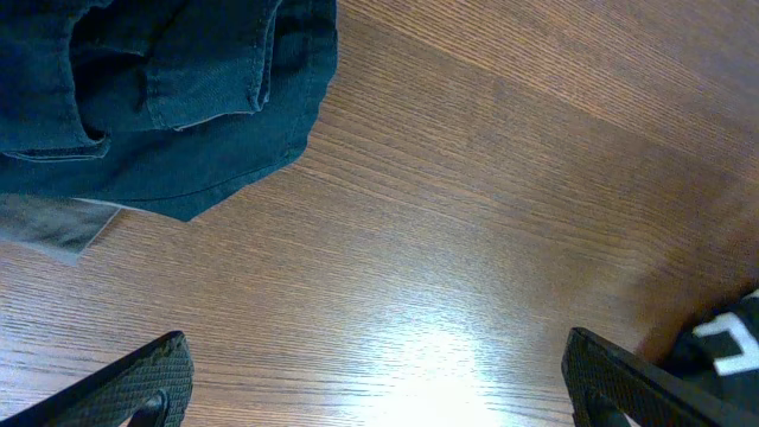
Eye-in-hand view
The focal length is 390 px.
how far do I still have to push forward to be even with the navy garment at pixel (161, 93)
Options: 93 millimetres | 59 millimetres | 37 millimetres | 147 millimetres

59 millimetres

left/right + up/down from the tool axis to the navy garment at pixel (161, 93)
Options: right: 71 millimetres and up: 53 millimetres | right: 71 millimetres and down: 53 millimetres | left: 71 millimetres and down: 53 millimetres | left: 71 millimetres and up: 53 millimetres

left: 71 millimetres and up: 53 millimetres

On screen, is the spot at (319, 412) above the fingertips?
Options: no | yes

no

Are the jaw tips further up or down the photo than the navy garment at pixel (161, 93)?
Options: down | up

down

